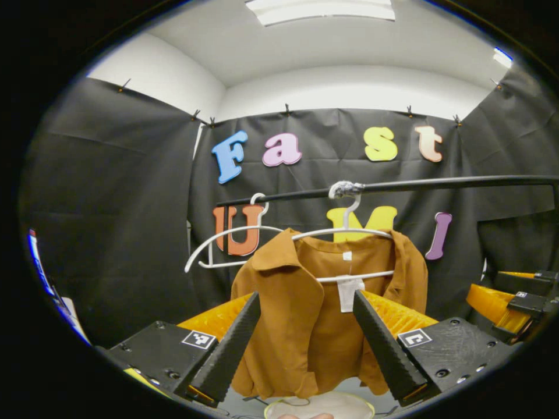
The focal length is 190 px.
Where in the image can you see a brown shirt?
(309,314)

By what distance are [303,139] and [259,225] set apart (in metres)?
0.756

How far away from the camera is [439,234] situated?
659mm

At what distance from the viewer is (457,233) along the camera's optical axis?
0.613 metres

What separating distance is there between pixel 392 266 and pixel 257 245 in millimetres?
721

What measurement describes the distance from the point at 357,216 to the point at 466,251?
0.668 m

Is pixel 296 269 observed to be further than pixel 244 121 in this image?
No

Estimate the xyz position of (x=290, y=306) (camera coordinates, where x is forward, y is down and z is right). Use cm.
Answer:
(26.0, 17.3, 1.0)

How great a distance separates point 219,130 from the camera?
1.230 meters

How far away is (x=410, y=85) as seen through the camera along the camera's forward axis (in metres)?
1.123

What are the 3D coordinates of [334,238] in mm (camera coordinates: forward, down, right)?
(833, 155, 251)

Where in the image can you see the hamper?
[321, 404]

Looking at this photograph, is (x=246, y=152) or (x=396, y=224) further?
(x=246, y=152)

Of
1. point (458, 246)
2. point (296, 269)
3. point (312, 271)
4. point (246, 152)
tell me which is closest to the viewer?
point (296, 269)

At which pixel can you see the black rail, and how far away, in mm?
[431,185], 201 mm

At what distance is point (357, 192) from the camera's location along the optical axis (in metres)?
0.286

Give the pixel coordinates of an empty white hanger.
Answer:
(213, 238)

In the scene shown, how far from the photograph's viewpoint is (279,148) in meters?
1.035

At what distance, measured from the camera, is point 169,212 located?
929 millimetres

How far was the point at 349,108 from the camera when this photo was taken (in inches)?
36.46

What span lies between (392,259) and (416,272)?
0.056 metres
